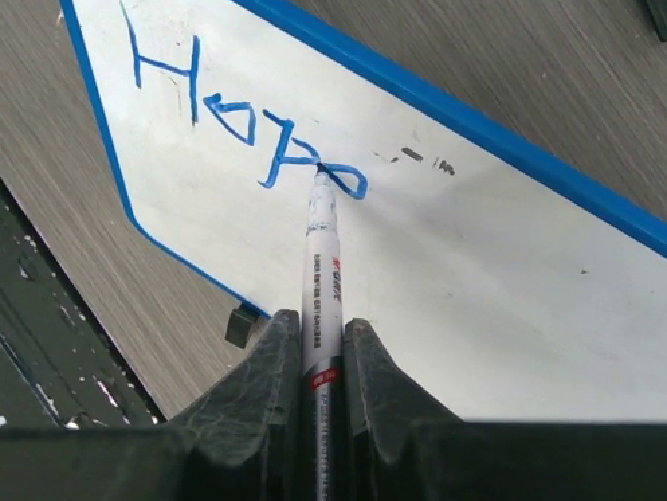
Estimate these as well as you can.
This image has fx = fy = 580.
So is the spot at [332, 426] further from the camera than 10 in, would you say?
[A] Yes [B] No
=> [B] No
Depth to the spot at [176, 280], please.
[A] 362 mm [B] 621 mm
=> [A] 362 mm
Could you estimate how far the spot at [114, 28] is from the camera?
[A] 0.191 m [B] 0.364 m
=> [A] 0.191 m
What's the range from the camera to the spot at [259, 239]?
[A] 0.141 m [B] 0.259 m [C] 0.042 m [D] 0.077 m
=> [B] 0.259 m
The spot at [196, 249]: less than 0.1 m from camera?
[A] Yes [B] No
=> [B] No
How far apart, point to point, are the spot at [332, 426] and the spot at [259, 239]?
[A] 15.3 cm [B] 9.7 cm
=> [A] 15.3 cm
